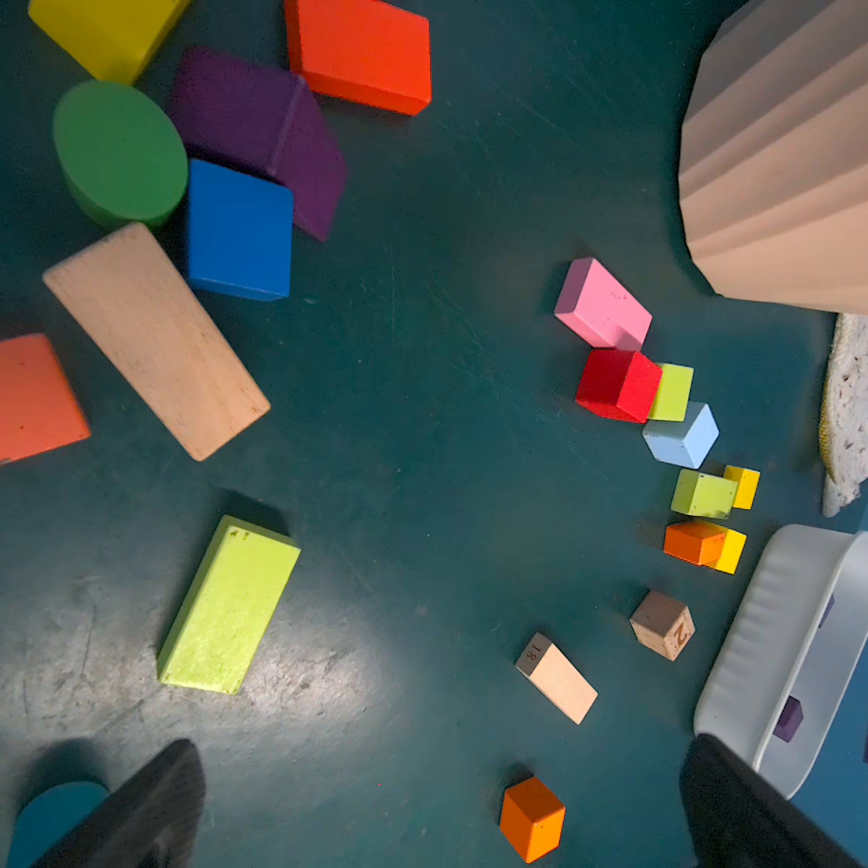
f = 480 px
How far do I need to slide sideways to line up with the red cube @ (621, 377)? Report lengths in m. 0.096 m to the right.
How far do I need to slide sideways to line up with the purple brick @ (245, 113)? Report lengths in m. 0.060 m to the left.
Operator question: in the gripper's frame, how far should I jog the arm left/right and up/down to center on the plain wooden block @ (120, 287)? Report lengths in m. 0.088 m to the left; 0.070 m up.
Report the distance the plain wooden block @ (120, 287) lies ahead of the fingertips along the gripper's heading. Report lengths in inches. 3.1 in.
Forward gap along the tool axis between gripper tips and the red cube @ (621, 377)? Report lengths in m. 0.188 m.
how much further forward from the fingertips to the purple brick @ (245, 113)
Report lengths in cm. 11.7 cm.
